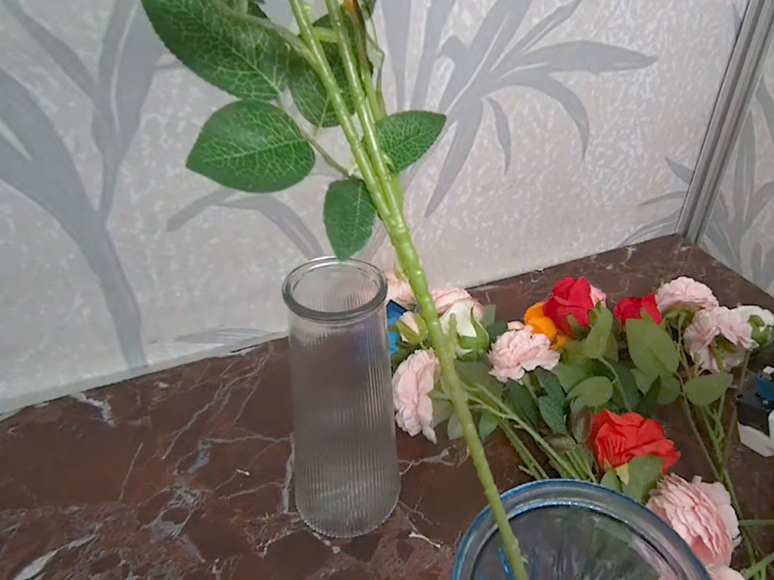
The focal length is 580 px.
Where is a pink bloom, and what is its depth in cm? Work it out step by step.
Location: (524, 349)
Edge pixels: (491, 363), (551, 341)
Apparent size = sqrt((551 - 491)**2 + (363 - 341)**2) = 64 px
Real size ~ 6.5 cm
Distance from the camera = focal length * real size / apparent size = 580 * 6.5 / 64 = 58.9 cm
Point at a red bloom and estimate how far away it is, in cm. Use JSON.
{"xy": [570, 303], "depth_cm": 60.9}
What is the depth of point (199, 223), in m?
0.575
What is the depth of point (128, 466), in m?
0.500
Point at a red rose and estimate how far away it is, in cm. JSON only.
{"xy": [627, 436], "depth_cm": 50.2}
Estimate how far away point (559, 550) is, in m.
0.250
